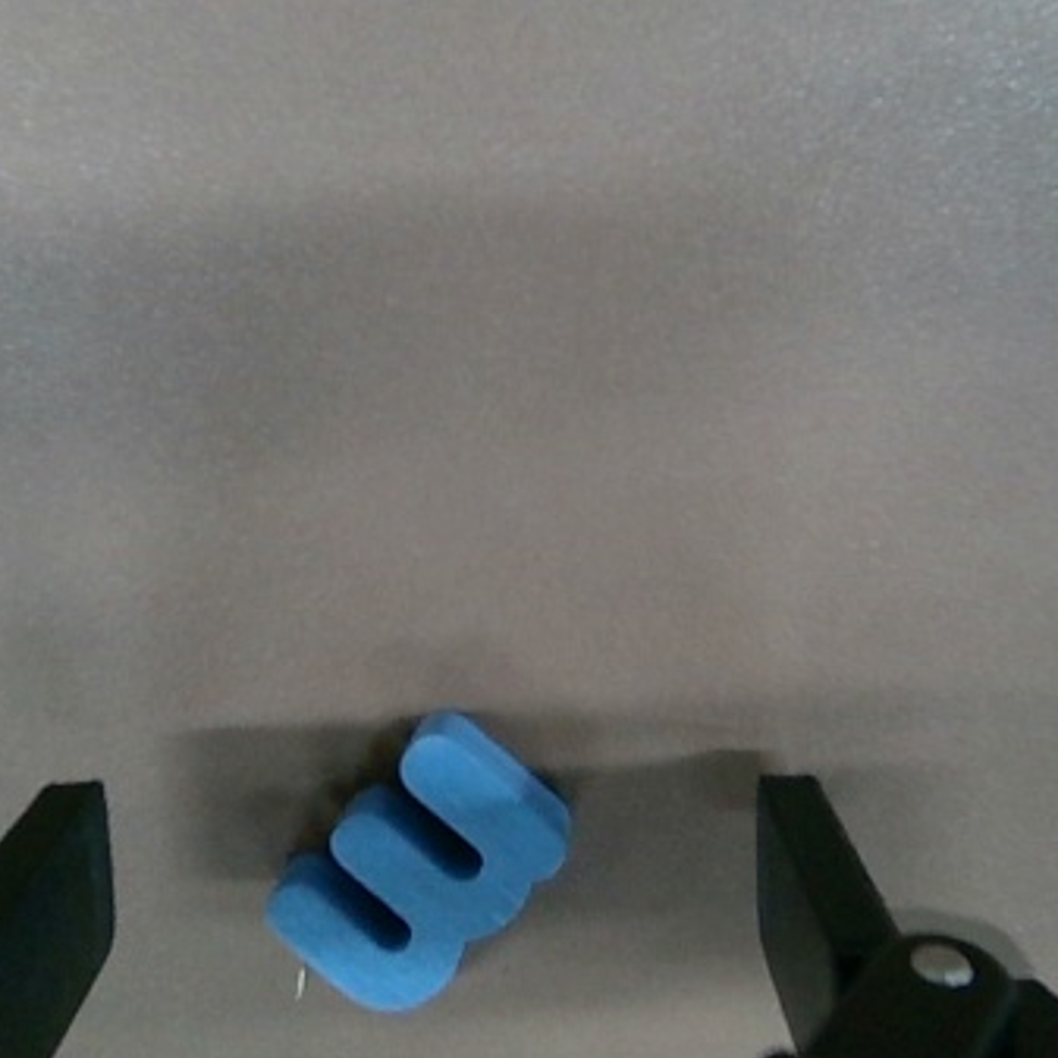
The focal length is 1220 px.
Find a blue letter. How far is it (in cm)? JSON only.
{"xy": [419, 861], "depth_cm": 15.1}
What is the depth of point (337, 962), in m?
0.15
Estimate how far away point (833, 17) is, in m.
0.14
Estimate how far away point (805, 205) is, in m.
0.14
